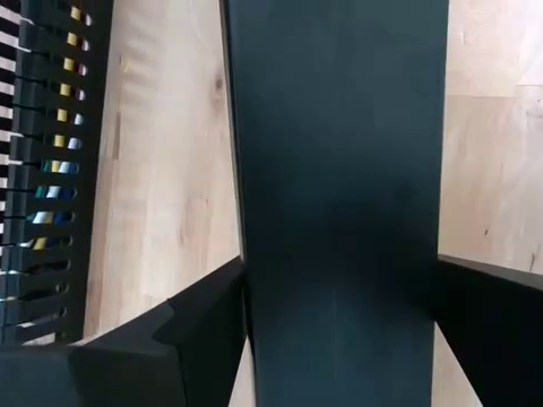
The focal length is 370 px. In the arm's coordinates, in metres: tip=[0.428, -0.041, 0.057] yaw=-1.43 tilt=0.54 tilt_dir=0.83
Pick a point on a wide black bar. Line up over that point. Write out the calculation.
Wide black bar: at (335, 193)
Where the gripper would land: (338, 268)
Error right in the picture: about 0.006 m
Error up in the picture: about 0.020 m
Picture right, in the arm's axes = (cos(yaw), sin(yaw)) = (cos(-1.43), sin(-1.43)) = (0.140, -0.990)
Picture up, in the arm's axes = (-sin(yaw), cos(yaw)) = (0.990, 0.140)
Move = error right * picture right + error up * picture up = 0.006 * (0.140, -0.990) + 0.020 * (0.990, 0.140) = (0.021, -0.003) m
Target = tip + move = (0.428, -0.041) + (0.021, -0.003) = (0.449, -0.044) m
Distance to move = sqrt(0.021^2 + (-0.003)^2) = 0.021 m
Lined up to begin with (within 0.02 m)? 0.021 >= 0.02, so no
